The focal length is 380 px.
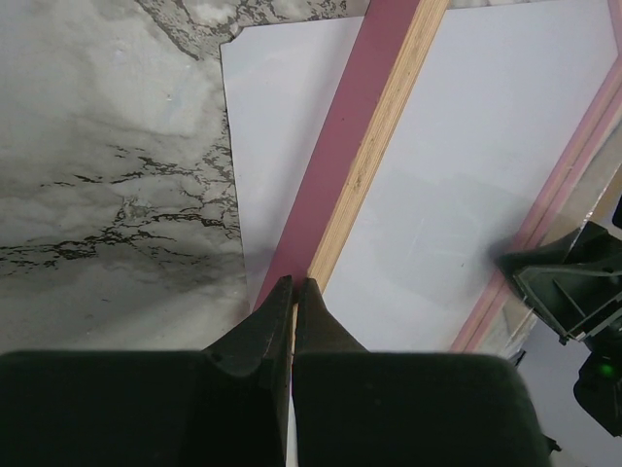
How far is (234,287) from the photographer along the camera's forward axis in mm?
154

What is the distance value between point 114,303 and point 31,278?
2.5 cm

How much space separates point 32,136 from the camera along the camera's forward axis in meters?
0.087

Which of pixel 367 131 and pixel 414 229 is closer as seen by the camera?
pixel 367 131

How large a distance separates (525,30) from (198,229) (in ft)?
0.672

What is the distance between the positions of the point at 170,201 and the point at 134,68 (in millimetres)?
39

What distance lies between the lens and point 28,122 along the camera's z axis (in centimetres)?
8.5

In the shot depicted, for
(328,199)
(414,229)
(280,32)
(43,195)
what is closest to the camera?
(43,195)

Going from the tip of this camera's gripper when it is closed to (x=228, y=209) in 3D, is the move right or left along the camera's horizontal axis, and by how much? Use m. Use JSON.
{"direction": "left", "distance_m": 0.023}

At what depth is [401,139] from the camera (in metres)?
0.179

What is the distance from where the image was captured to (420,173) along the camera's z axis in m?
0.204

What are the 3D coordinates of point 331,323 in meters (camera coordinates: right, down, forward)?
(0.004, 0.022, 0.097)

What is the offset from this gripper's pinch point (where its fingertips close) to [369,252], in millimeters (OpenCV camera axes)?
(37, -11, 59)

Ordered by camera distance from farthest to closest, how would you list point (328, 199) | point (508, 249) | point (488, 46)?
point (508, 249) > point (488, 46) > point (328, 199)

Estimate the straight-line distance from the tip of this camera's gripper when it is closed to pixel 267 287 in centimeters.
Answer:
1.7

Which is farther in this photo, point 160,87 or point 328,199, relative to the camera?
point 328,199

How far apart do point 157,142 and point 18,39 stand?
0.118 feet

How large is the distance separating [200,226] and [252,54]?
57 millimetres

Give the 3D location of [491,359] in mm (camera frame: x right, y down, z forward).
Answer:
(15, 11, 33)

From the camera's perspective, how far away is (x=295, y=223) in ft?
0.492

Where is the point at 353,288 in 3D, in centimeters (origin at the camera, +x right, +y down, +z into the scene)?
(2.2, 2.8, 21.6)

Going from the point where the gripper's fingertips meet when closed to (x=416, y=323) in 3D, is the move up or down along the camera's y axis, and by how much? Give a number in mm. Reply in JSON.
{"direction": "down", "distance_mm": 51}

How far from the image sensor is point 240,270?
15.2cm

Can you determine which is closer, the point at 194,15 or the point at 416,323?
the point at 194,15

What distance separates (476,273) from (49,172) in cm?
34.5

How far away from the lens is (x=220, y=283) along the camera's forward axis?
0.147m

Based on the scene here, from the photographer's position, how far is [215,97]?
111 mm
